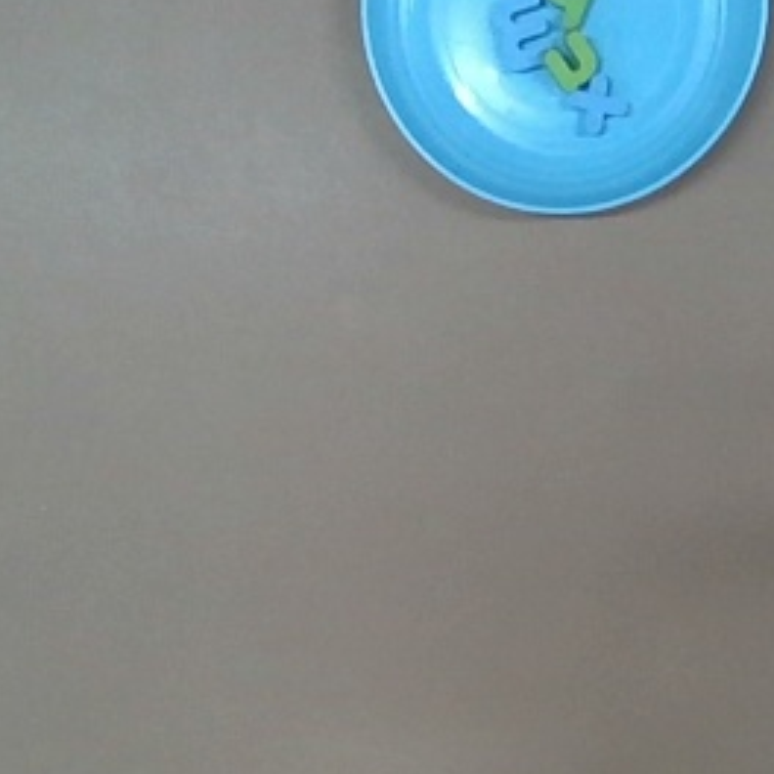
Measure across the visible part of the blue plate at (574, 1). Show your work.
True size ≈ 19.9 cm
Endpoints: (362, 1), (766, 1)
Apparent size = 766 - 362 = 404 px
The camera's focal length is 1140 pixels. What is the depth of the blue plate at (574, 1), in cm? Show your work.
Distance from the camera = focal length * true size / apparent size = 1140 * 19.9 / 404 = 56.2 cm
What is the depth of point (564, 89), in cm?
58.0
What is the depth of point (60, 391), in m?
0.627
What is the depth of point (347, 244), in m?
0.605
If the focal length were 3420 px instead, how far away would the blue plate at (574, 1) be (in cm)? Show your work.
Distance from the camera = focal length * true size / apparent size = 3420 * 19.9 / 404 = 168.5 cm
